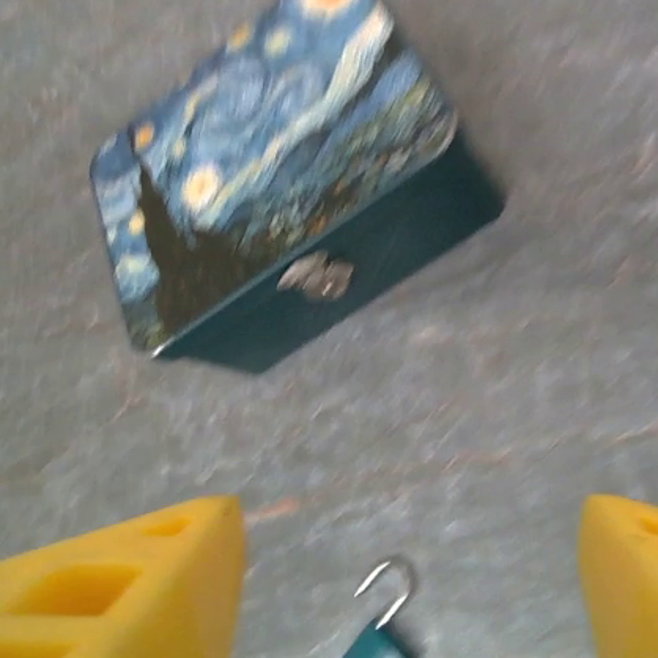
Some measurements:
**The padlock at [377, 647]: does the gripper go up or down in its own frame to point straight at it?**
Down

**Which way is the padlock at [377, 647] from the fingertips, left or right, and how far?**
Left 1.4 centimetres

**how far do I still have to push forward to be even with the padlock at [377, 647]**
9.9 centimetres

